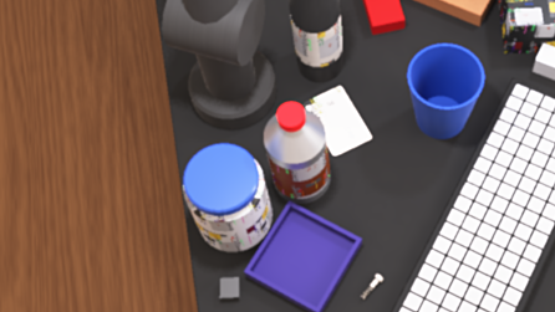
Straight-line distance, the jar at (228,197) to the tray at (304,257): 14.1 centimetres.
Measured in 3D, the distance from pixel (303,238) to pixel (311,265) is 3.5 centimetres.
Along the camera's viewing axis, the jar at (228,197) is 99.9 centimetres out.
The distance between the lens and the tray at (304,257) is 108.3 centimetres.
